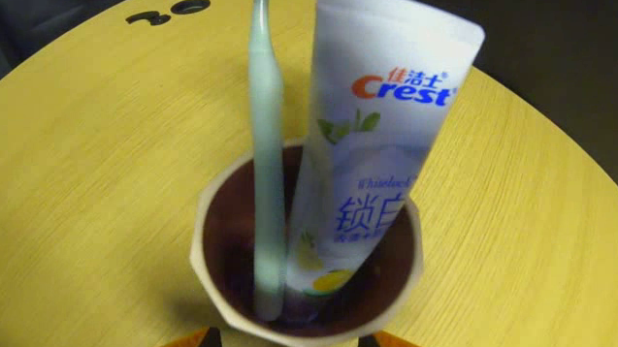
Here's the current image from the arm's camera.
**Question:** Which is nearer to the camera, would you say: the yellow wooden desktop at (54, 208) or point (199, 66)?
**Answer:** yellow wooden desktop at (54, 208)

**Question:** Tell me how far into the scene point (451, 142) sits, measured from the camera. I need it in millimeters. Just the number.
**Answer:** 264

**Question:** i need the depth for point (199, 100)
I need it in millimeters. Just the number.
**Answer:** 257

**Question:** Give me the range from the camera to point (540, 161). I need it in millimeters. Just the number.
**Answer:** 273

